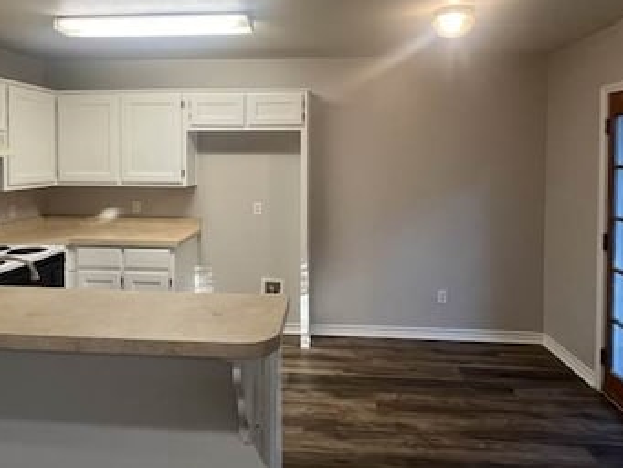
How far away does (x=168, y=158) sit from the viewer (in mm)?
4289

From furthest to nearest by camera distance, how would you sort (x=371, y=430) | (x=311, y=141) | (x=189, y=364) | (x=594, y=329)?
(x=311, y=141), (x=594, y=329), (x=371, y=430), (x=189, y=364)

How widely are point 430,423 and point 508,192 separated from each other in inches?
87.0

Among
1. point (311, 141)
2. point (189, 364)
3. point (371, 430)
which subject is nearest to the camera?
point (189, 364)

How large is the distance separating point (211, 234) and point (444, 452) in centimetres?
268

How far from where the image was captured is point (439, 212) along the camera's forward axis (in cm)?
464

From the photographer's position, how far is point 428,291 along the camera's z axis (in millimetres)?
4755

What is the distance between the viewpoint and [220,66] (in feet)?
14.7

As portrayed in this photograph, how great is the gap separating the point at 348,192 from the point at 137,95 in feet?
6.73

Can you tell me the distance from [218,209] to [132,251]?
0.95 meters

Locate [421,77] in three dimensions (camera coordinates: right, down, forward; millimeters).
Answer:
(967, -1414, 4449)

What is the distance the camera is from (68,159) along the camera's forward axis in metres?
4.28

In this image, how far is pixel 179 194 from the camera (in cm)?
469

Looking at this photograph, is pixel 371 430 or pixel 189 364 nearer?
pixel 189 364

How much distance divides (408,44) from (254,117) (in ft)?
4.63

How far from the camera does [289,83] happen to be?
4496mm

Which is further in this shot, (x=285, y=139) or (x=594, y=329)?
(x=285, y=139)

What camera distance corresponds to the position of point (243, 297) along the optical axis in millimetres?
1773

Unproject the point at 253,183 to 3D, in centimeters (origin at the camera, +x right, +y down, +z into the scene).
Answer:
(-56, -49, 466)

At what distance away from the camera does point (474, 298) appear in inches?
187

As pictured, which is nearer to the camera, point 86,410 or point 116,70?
point 86,410

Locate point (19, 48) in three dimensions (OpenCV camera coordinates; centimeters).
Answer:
(-246, -156, 395)

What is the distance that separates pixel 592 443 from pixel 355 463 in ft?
4.64
